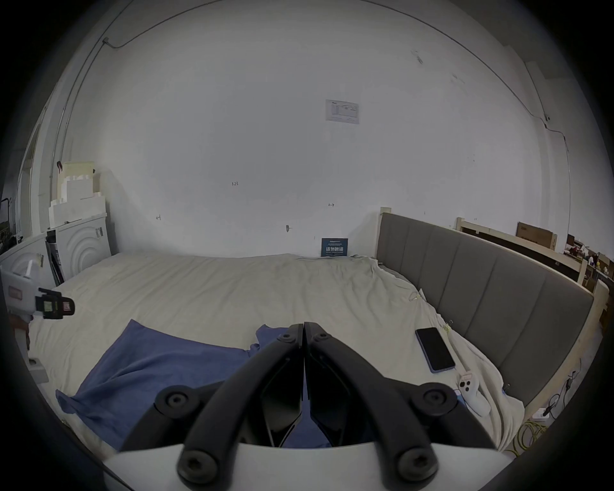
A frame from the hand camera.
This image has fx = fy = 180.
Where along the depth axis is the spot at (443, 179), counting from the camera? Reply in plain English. 43.9 inches, roughly.
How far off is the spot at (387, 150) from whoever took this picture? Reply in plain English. About 41.1 inches from the camera.
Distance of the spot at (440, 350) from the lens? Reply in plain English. That's 14.2 inches.
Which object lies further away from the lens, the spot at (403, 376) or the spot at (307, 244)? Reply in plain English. The spot at (307, 244) lies farther out.
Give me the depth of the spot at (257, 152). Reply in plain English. Approximately 39.3 inches.
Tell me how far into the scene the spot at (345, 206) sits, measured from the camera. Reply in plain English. Estimated at 44.6 inches.
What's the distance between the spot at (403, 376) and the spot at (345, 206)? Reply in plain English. approx 39.0 inches
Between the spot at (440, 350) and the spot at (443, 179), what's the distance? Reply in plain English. About 51.6 inches.
